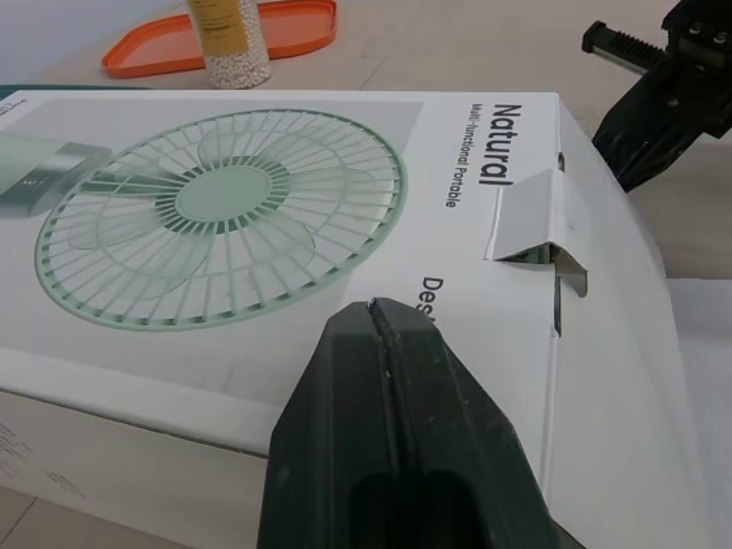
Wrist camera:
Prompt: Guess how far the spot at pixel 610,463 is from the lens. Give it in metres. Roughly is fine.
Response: about 0.10 m

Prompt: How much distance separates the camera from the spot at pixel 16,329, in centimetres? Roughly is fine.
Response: about 13 cm

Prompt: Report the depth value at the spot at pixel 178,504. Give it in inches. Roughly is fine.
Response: about 5 in

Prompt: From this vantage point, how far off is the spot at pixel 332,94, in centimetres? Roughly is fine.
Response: about 21 cm

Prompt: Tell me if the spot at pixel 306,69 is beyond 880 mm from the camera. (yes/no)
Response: no

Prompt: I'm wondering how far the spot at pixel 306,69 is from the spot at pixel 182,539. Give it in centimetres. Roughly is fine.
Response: about 42 cm

